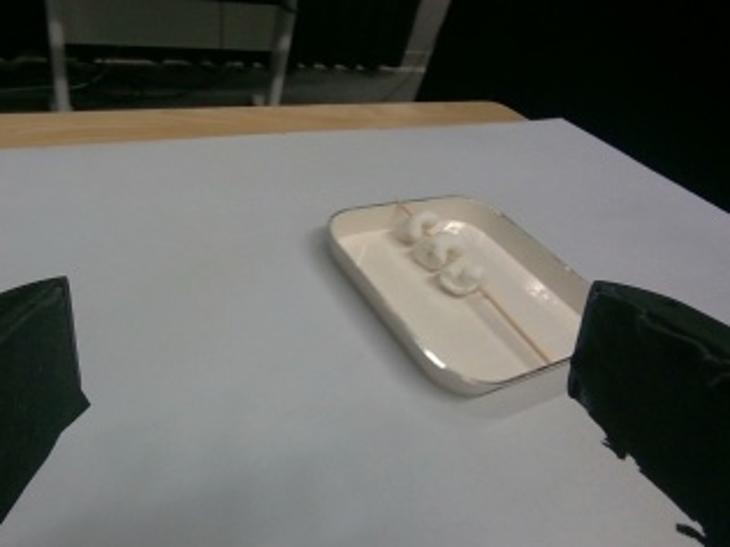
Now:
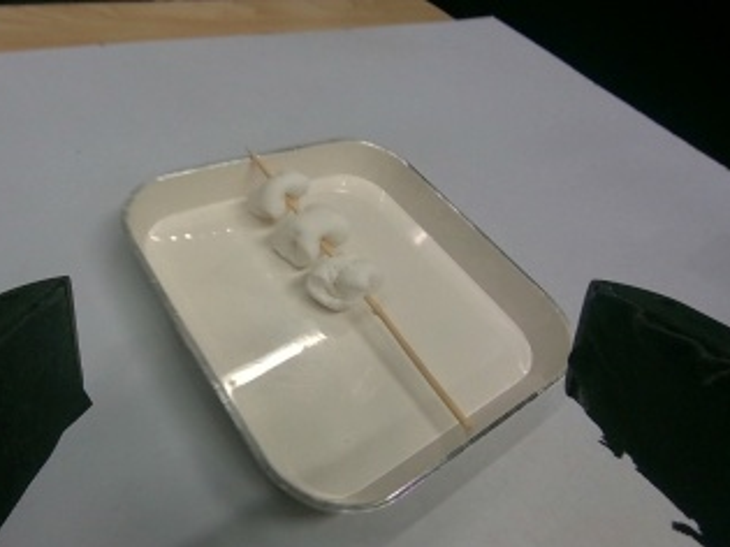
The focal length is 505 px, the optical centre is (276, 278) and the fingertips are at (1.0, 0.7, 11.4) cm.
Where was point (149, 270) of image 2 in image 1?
[346, 259]
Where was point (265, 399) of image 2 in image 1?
[418, 336]
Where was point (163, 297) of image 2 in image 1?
[356, 274]
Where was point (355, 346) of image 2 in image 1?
[471, 318]
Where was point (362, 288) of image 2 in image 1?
[477, 279]
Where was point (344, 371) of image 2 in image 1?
[465, 329]
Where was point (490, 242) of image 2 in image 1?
[560, 262]
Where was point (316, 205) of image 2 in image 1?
[442, 232]
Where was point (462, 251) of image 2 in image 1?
[540, 269]
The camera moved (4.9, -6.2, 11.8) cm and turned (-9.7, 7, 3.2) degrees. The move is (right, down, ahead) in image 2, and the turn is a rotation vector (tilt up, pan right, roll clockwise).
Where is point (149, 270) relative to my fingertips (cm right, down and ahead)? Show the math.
In image 1: (346, 259)
Lens distortion: small
Without the rotation = (346, 259) rotated by (9.7, -7, -3.2) degrees = (281, 170)
Shift in x = 281 − 149 = 132 px
Pixels from centre = 281 − 276 = 5 px
Depth = (focal length × move right − pixels from centre × move ahead) ÷ shift = (505 × 4.9 − 5 × 11.8) ÷ 132 = (2474.5 − 59) ÷ 132 = 2415.5 ÷ 132 = 18.3 cm
Right of the camera = (x − centre x) × depth ÷ focal length = (149 − 276) × 18.3 ÷ 505 = -4.6 cm
Down from the camera = (y − centre y) × depth ÷ focal length = (270 − 278) × 18.3 ÷ 505 = -0.3 cm
Offset = (right, down, depth) − fingertips = (-4.6, -0.3, 18.3) − (1.0, 0.7, 11.4) = (-5.6, -1.0, 6.9) cm
If I closed now, would that point be between the fingertips? no
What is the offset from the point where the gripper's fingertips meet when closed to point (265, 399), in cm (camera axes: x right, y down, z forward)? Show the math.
In image 1: (418, 336)
Lens distortion: small
Without the rotation = (418, 336) rotated by (9.7, -7, -3.2) degrees = (353, 244)
Shift in y = 244 − 399 = -155 px
Pixels from centre = 244 − 278 = -34 px
Depth = (focal length × move down − pixels from centre × move ahead) ÷ shift = (505 × (-6.2) − (-34) × 11.8) ÷ (-155) = (-3131 − (-401.2)) ÷ (-155) = -2729.8 ÷ (-155) = 17.6 cm
Right of the camera = (x − centre x) × depth ÷ focal length = (265 − 276) × 17.6 ÷ 505 = -0.4 cm
Down from the camera = (y − centre y) × depth ÷ focal length = (399 − 278) × 17.6 ÷ 505 = 4.2 cm
Offset = (right, down, depth) − fingertips = (-0.4, 4.2, 17.6) − (1.0, 0.7, 11.4) = (-1.4, 3.5, 6.2) cm
If I closed now, would that point be between the fingertips? no
